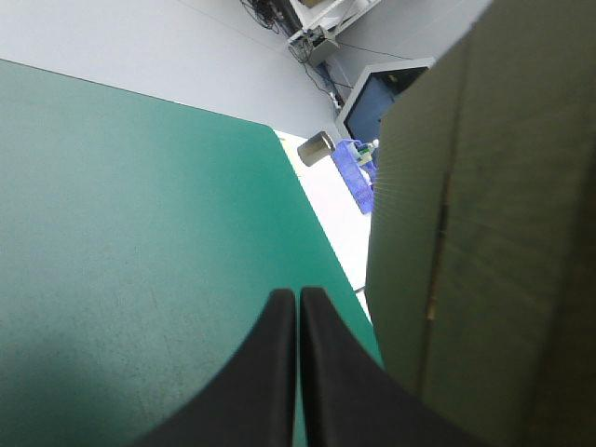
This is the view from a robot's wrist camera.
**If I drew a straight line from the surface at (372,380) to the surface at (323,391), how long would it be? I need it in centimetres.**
Estimated: 0.9 centimeters.

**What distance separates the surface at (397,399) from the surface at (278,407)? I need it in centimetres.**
It comes to 1.8 centimeters.

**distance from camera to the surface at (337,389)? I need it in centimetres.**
Roughly 7.2 centimeters from the viewpoint.

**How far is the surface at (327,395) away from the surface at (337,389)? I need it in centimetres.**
Best guess: 0.2 centimeters.

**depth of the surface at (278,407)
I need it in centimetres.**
6.8 centimeters from the camera.

